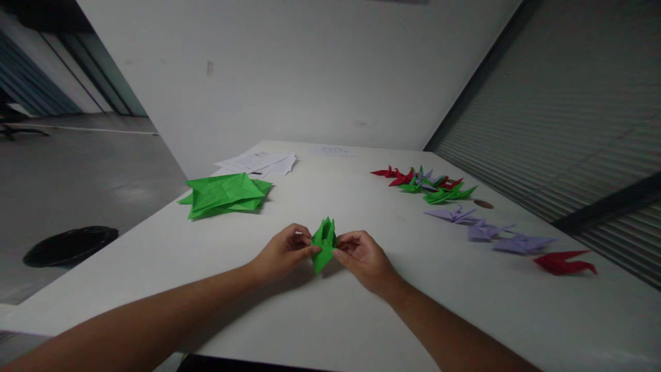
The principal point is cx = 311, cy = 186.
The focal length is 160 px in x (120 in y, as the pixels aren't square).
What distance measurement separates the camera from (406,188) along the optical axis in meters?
0.610

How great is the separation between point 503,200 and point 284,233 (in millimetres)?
834

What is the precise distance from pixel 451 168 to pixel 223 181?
1079 mm

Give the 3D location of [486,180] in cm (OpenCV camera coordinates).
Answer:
(78.8, -3.4, 73.5)

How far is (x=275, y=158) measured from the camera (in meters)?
0.799

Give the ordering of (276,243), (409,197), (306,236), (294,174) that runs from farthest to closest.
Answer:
(294,174) → (409,197) → (306,236) → (276,243)

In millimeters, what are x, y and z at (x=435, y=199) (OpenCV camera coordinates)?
(418, 59, 548)

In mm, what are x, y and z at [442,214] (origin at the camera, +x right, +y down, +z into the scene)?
(399, 113, 497)

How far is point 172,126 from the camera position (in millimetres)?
1131

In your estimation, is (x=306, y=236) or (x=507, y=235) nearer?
(x=306, y=236)

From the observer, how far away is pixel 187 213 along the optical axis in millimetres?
443

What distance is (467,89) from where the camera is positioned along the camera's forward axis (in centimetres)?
87.7

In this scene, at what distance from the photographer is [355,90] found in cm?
101.8

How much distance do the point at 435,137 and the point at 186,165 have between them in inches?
72.59

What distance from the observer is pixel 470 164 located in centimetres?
82.1

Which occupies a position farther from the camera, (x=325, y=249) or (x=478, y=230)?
(x=478, y=230)

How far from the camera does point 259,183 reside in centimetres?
57.1

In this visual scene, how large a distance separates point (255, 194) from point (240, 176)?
0.138 meters

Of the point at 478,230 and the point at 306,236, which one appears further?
the point at 478,230

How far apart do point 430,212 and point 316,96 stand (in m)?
1.074

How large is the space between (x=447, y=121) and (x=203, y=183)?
1.365 m

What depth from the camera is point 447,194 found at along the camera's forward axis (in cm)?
55.9

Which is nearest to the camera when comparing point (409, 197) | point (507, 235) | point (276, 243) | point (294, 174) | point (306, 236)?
point (276, 243)
